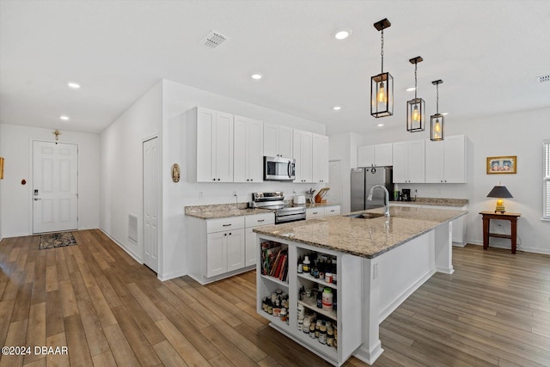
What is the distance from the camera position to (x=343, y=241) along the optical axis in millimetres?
1837

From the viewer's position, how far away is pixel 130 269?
12.8 ft

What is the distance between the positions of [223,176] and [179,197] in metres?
0.69

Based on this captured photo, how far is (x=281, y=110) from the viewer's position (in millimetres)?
5074

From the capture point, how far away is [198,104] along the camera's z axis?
395 cm

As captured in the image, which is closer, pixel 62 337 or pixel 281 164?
pixel 62 337

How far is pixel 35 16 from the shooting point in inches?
87.4

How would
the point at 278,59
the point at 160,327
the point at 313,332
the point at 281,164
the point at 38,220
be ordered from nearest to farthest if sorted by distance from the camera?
the point at 313,332 < the point at 160,327 < the point at 278,59 < the point at 281,164 < the point at 38,220

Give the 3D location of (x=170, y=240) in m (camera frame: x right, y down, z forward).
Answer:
(-1.47, 0.80, 3.58)

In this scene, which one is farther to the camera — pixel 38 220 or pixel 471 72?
pixel 38 220

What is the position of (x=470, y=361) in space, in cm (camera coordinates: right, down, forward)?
(146, 133, 191)

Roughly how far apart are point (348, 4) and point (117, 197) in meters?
5.66

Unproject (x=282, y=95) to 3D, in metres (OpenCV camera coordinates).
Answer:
(0.12, -1.45, 4.21)

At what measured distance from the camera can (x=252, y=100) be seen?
14.7ft

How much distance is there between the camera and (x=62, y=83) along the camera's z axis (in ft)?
12.2

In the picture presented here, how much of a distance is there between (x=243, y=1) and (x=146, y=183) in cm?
307

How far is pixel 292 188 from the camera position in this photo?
542 centimetres

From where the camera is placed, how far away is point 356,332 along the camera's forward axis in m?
1.90

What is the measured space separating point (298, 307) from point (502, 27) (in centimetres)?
309

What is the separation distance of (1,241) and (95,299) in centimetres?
485

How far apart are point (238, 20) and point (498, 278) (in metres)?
4.59

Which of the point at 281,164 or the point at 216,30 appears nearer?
the point at 216,30

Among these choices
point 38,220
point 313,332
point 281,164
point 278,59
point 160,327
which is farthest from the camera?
point 38,220
